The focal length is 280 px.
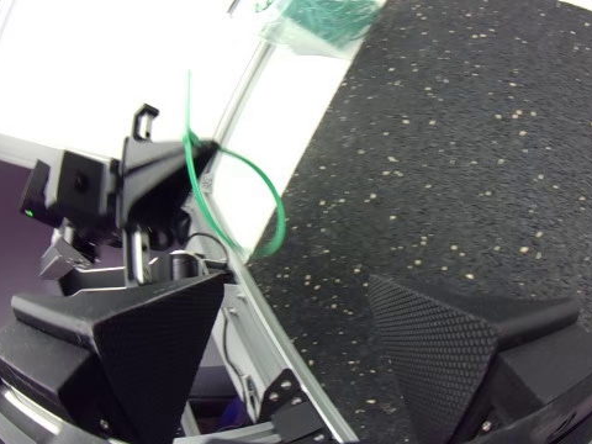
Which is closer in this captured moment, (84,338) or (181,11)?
(84,338)

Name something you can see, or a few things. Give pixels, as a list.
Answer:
- tie (268, 185)

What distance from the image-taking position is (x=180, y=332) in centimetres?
7.2

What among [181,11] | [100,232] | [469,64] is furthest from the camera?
[181,11]

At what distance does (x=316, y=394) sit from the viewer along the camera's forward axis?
32.0 cm

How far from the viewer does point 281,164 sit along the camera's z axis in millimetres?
507

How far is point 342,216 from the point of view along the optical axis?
360 millimetres

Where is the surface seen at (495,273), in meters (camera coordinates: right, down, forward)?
(0.179, 0.049, 0.204)

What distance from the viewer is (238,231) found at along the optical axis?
0.589m

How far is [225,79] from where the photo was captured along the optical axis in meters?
0.668

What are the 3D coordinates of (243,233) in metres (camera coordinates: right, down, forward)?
(-0.108, 0.025, 0.571)

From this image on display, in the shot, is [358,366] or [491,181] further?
[358,366]

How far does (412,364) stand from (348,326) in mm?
264

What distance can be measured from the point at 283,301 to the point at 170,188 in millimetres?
283

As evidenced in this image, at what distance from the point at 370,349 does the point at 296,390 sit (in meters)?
0.118

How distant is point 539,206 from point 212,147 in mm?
270

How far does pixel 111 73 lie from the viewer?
0.512m

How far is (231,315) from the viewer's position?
0.490m
